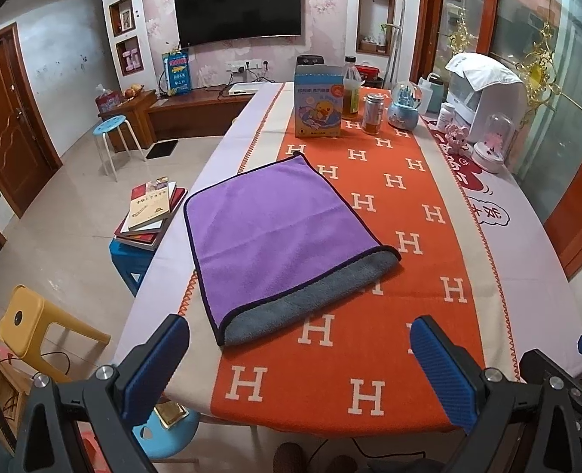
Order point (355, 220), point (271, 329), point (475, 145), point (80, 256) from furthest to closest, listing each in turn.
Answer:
point (80, 256), point (475, 145), point (355, 220), point (271, 329)

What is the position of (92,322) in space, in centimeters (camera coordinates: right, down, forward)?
(-108.4, 45.9, 108.3)

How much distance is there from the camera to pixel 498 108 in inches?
21.60

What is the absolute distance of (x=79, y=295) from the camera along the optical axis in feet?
3.889

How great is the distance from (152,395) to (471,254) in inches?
20.26

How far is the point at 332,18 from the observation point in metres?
1.619

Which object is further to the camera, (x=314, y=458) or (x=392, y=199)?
(x=314, y=458)

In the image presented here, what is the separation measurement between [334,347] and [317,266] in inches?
5.01

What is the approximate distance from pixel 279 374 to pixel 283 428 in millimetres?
73

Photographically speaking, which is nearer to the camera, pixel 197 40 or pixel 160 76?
pixel 197 40

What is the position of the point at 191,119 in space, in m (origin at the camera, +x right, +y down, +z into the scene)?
(-0.908, -1.059, 2.112)

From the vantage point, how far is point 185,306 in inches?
14.32

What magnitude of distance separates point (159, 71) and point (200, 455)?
298.4cm

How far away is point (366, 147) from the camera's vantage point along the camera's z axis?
64.0 centimetres

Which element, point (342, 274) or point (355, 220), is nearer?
point (342, 274)

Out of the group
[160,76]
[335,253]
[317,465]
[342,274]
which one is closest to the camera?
[342,274]

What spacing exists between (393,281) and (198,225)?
0.349m

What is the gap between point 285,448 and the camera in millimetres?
728

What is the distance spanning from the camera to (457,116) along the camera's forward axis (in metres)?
0.712

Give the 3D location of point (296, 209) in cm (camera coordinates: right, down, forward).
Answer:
(1.0, -4.9, 48.3)

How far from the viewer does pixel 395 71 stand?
5.682 ft

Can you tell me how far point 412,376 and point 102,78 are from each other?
4.431 metres

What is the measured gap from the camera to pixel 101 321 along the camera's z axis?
109.3 cm
